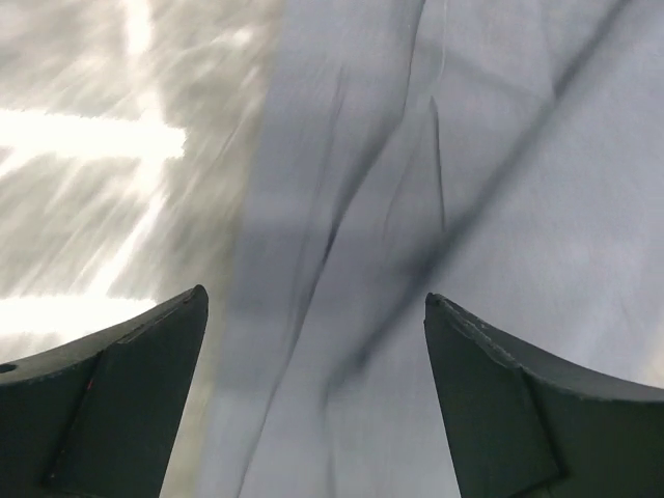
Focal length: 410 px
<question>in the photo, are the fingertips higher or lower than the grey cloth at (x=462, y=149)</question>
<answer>In the photo, the fingertips appear lower than the grey cloth at (x=462, y=149).</answer>
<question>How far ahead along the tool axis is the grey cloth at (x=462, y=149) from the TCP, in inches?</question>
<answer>3.6 inches or so.</answer>
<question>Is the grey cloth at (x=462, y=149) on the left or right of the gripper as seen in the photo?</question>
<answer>Right, as far as I can tell.</answer>
